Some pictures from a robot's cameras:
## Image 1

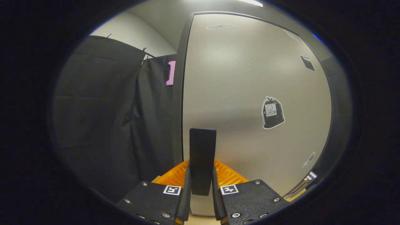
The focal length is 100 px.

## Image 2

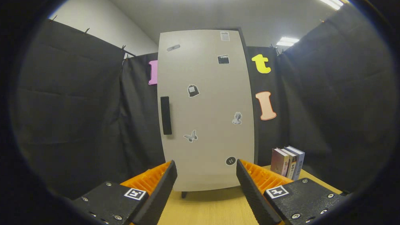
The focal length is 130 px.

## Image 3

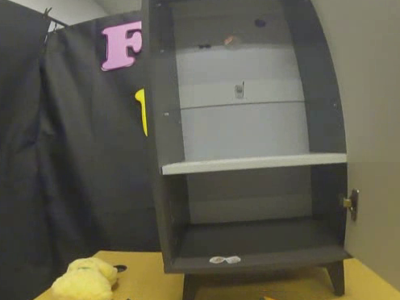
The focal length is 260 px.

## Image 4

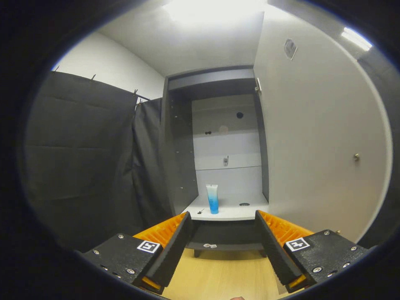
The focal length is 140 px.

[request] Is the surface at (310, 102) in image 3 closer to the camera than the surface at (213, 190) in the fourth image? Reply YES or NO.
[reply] NO
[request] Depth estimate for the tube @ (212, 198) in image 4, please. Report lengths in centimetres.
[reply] 45
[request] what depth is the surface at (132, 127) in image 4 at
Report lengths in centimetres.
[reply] 121
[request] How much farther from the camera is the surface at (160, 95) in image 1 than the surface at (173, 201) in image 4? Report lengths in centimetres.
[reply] 52
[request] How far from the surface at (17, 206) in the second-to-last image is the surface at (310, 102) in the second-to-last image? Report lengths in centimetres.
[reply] 104
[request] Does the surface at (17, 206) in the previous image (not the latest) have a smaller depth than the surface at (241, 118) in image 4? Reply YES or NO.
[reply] NO
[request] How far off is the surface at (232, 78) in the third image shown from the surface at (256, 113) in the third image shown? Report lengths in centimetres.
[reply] 13
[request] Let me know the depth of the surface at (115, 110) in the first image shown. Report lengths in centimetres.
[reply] 71
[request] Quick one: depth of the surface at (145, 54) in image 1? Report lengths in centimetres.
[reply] 104
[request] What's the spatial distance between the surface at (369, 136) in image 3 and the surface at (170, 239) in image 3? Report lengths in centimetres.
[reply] 38
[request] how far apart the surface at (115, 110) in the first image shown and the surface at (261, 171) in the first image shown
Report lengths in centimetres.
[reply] 111
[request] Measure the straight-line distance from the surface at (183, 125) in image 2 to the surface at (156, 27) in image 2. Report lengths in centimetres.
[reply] 284
